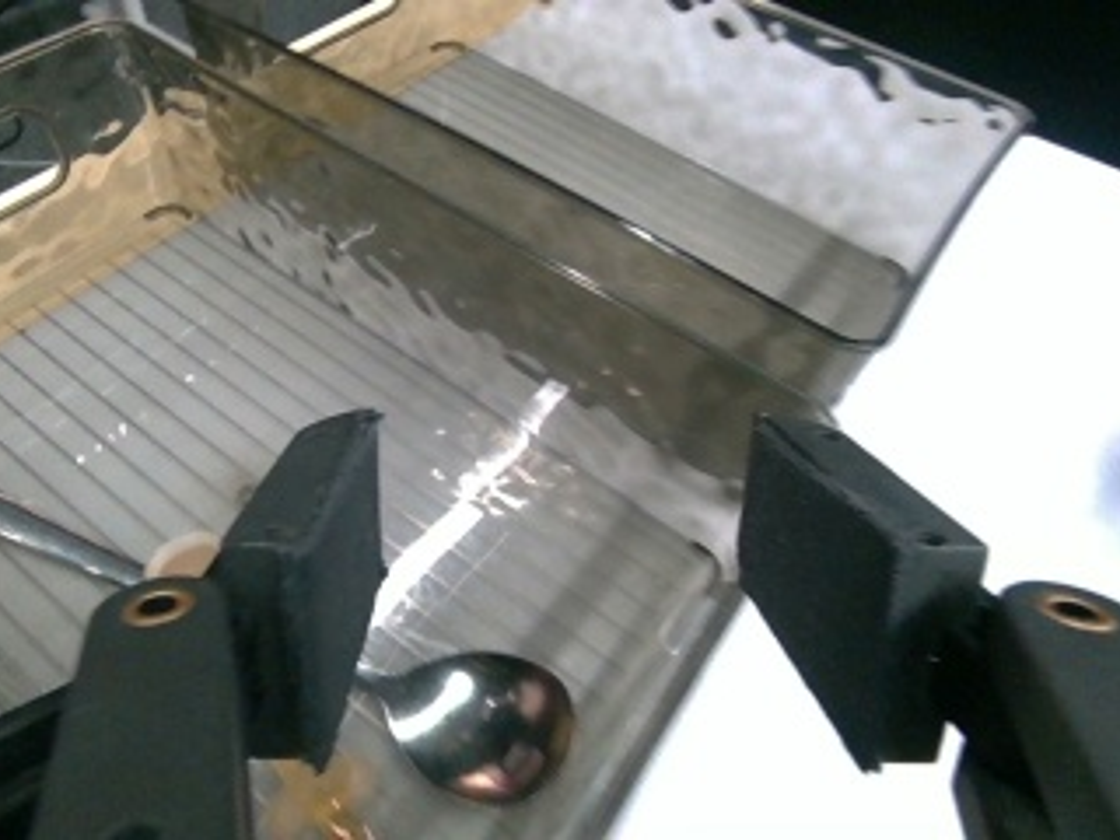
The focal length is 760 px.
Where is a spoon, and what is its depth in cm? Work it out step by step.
Position in the image: (456, 712)
Edges: (398, 745), (573, 710)
Apparent span = sqrt((573 - 398)**2 + (745 - 710)**2) = 178 px
Actual span ~ 4.6 cm
Distance = focal length * actual span / apparent span = 760 * 4.6 / 178 = 19.6 cm
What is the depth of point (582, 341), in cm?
20.6
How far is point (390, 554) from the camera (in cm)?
22.5
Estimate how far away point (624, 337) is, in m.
0.196
